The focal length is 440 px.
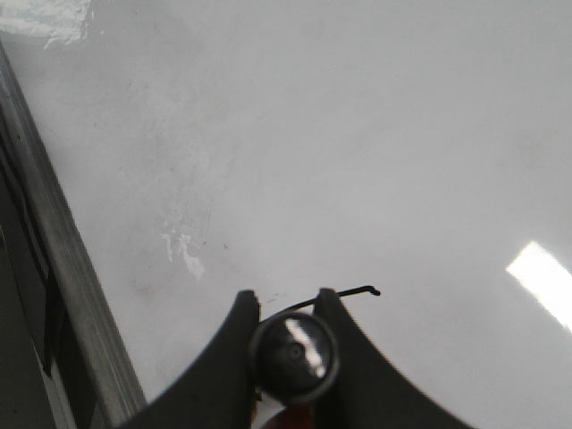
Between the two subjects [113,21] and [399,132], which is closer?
[399,132]

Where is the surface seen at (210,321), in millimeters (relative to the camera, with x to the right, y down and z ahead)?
(-40, 59, 222)

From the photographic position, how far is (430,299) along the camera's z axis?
7.98 inches

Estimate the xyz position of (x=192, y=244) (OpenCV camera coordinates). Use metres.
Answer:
(-0.054, 0.022, 0.244)

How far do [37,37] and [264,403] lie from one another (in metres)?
0.393

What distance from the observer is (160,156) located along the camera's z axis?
280mm

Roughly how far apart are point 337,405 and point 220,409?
0.072 ft

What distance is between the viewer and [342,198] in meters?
0.236

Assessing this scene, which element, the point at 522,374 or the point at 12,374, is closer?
the point at 522,374

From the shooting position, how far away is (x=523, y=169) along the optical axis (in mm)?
220

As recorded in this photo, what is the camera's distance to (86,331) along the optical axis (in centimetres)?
22.7

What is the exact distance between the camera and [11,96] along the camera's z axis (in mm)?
339

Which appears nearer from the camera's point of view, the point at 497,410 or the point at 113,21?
the point at 497,410

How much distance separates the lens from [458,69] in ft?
0.836

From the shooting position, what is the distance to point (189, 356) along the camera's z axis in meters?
0.217

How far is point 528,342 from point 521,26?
18.0cm

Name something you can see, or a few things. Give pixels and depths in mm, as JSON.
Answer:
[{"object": "rail", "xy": [62, 268], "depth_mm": 250}]

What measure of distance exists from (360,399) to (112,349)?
0.189 metres
